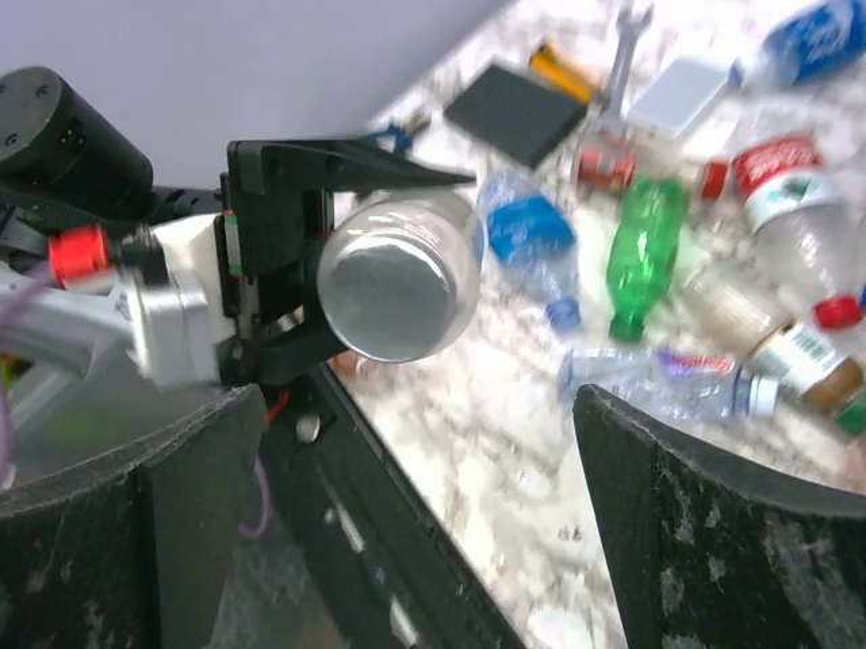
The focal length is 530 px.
Question: Which horizontal side of the blue label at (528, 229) does the robot's hand occupy in the photo?
Answer: left

Question: Considering only straight-line distance, is the green bottle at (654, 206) within 30 inches of the gripper's fingertips? (yes/no)
Answer: yes

Question: Can you tell me whether moving the gripper 5.7 inches forward would leave its fingertips short of the blue label? (yes/no)
Answer: yes

